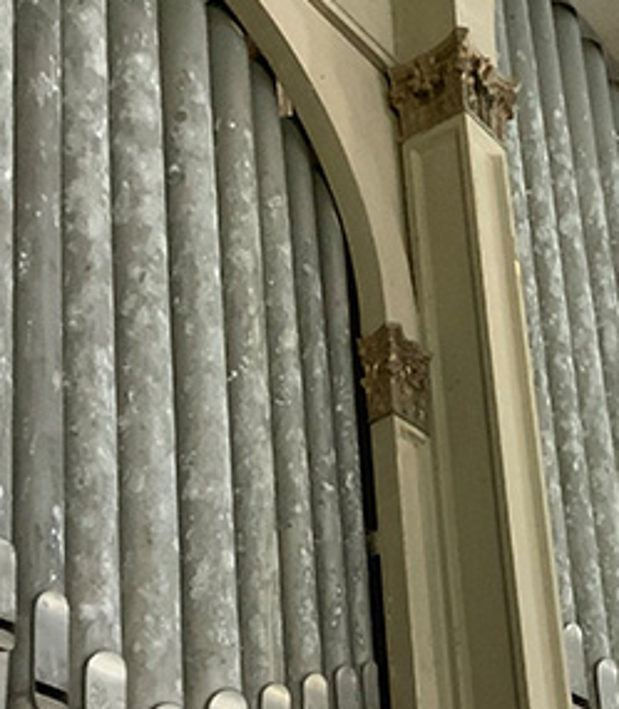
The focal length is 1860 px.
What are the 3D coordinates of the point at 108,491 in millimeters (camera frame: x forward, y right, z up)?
(2811, -302, -206)

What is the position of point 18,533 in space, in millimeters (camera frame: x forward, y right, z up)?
(2663, -413, -255)

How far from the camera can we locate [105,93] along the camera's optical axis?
10.7ft

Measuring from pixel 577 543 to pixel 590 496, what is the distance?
171 mm

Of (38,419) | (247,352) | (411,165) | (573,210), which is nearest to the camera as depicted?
(38,419)

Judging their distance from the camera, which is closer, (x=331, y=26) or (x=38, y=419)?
(x=38, y=419)

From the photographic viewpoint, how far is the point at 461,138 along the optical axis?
152 inches

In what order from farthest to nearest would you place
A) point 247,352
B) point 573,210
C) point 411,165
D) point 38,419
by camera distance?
1. point 573,210
2. point 411,165
3. point 247,352
4. point 38,419

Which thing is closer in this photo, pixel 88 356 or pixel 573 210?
pixel 88 356

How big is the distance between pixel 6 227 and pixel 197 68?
78 cm

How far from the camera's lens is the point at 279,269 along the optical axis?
350 centimetres

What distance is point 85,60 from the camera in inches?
127

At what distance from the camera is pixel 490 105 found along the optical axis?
3.99m

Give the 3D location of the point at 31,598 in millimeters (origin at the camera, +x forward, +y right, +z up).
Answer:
(2607, -388, -340)

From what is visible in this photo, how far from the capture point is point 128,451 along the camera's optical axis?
2.93 meters

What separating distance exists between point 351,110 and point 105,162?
822 mm

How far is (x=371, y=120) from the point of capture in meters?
3.91

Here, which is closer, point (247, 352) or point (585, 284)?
point (247, 352)

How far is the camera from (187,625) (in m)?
2.89

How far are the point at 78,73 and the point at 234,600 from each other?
940mm

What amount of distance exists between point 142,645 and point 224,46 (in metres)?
1.39

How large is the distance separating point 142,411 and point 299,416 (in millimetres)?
470

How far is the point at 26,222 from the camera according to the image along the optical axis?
293 cm
